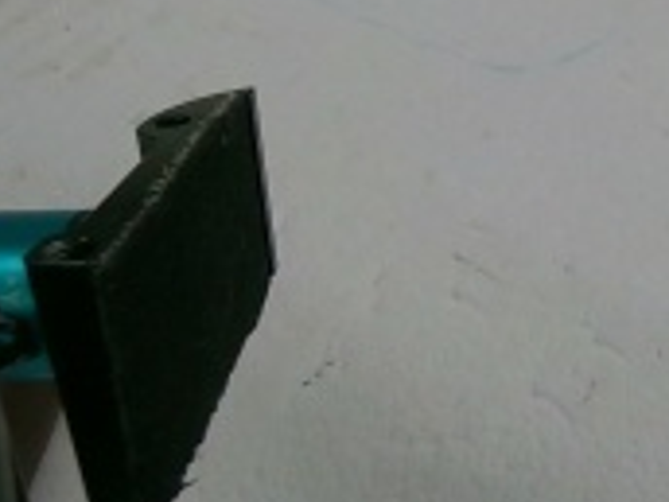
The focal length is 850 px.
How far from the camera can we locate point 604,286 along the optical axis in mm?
187

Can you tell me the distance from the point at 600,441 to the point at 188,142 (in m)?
0.109

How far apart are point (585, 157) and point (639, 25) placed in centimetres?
6.3

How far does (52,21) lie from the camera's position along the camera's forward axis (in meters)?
0.266

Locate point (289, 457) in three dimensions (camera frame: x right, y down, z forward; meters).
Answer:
(-0.008, 0.040, 0.171)

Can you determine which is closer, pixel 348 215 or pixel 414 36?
pixel 348 215

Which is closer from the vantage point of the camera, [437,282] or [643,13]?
[437,282]

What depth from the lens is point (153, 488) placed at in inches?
3.43

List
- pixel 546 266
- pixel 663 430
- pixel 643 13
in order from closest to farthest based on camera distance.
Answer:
pixel 663 430 → pixel 546 266 → pixel 643 13

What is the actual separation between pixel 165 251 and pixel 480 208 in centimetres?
12.9

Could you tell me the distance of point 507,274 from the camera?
192 millimetres

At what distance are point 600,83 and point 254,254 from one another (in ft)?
0.489

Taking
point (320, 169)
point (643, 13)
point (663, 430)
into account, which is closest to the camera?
point (663, 430)

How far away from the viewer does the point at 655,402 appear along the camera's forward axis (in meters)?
0.168

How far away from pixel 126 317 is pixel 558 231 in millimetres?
137

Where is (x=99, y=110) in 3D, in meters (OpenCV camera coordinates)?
(-0.061, -0.038, 0.239)

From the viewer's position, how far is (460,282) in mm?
192

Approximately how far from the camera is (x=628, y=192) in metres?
0.204

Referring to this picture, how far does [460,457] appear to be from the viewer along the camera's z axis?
166mm

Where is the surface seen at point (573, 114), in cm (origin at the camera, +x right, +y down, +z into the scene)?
(6.5, -3.7, 22.2)

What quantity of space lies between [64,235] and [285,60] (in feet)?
0.567

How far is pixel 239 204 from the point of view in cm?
11.0

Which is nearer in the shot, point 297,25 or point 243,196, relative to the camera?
point 243,196
